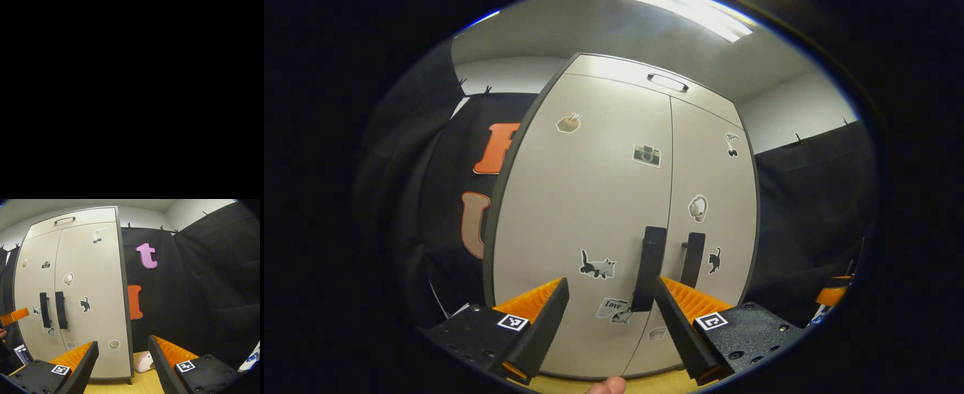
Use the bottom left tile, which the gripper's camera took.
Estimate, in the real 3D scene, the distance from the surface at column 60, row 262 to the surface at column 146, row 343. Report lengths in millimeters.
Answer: 1001 millimeters.
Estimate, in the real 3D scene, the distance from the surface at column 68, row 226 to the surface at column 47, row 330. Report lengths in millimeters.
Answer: 519 millimeters.
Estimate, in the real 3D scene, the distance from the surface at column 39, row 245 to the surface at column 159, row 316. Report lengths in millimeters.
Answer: 1026 millimeters.
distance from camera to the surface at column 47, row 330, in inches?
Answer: 12 inches.
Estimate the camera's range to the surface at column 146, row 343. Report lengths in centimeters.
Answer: 96 centimeters.
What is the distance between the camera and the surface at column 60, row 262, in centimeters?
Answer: 32 centimeters.
